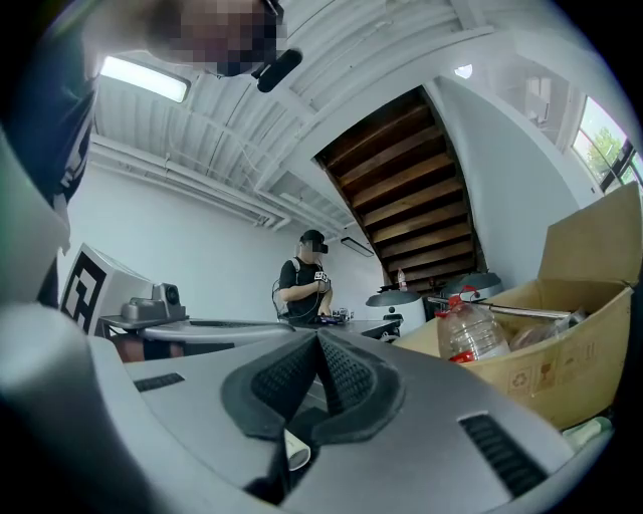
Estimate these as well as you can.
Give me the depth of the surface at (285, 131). 50.7 in
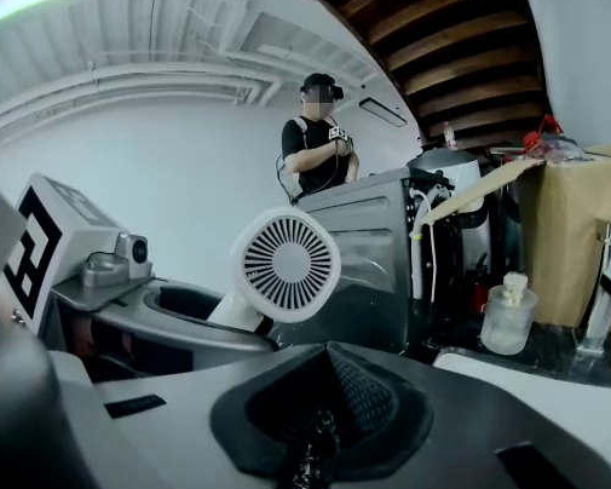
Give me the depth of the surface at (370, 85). 76.1 in
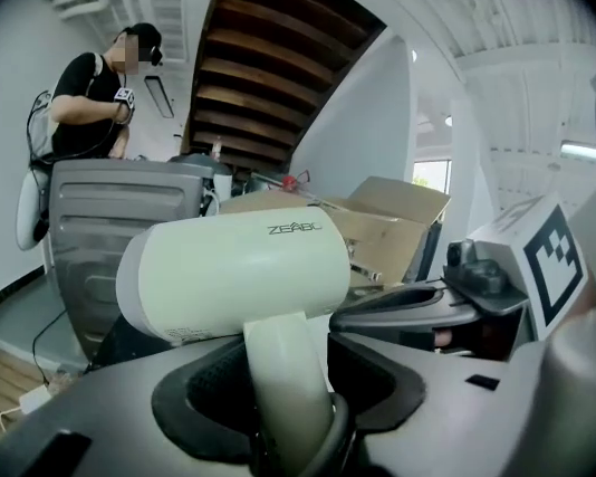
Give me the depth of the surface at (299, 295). 3.2 in
